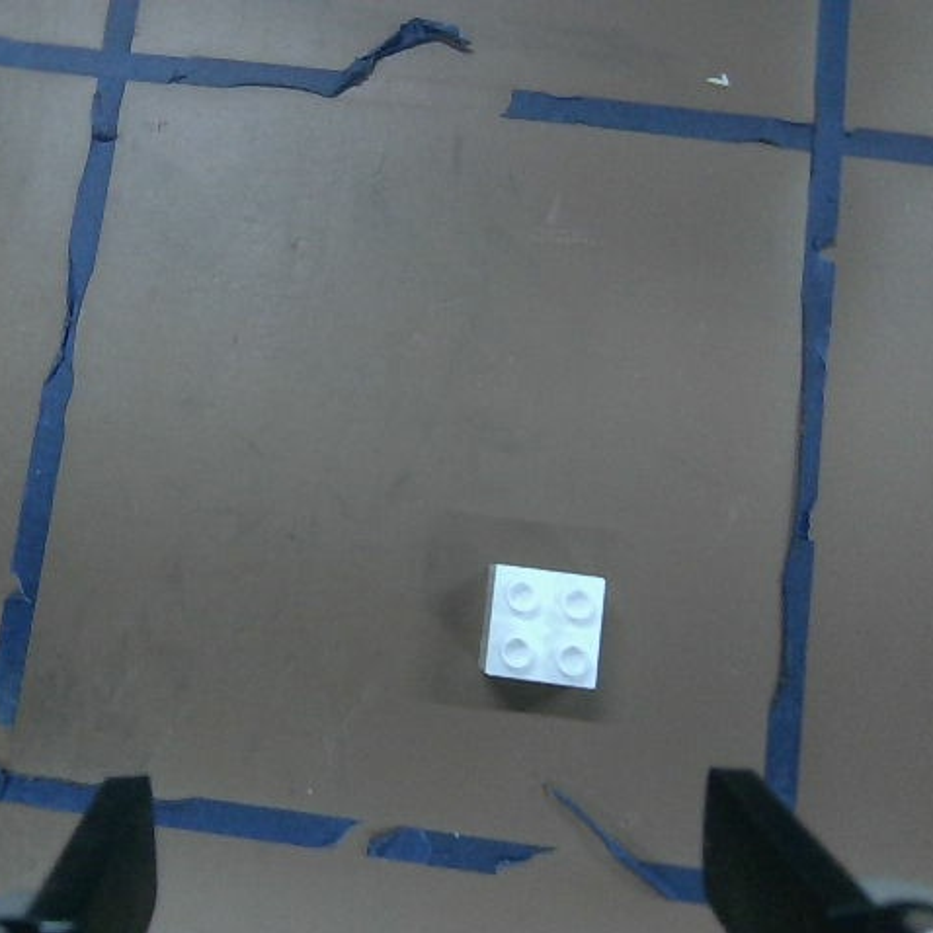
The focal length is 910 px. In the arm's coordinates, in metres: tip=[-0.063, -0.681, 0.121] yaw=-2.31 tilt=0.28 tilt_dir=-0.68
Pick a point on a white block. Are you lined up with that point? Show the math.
White block: pixel (541, 625)
Going straight down, the gripper lands at: (406, 723)
Offset right in the picture ≈ 0.039 m
Offset up in the picture ≈ 0.029 m
Picture right, in the arm's axes = (cos(yaw), sin(yaw)) = (cos(-2.31), sin(-2.31)) = (-0.674, -0.739)
Picture up, in the arm's axes = (-sin(yaw), cos(yaw)) = (0.739, -0.674)
Move = offset right × picture right + offset up × picture up = 0.039 × (-0.674, -0.739) + 0.029 × (0.739, -0.674) = (-0.005, -0.048) m
New position = tip + move = (-0.063, -0.681) + (-0.005, -0.048) = (-0.068, -0.729) m
Distance to move = √((-0.005)² + (-0.048)²) = 0.048 m
Lined up (within 0.02 m)? 0.048 ≥ 0.02, so no
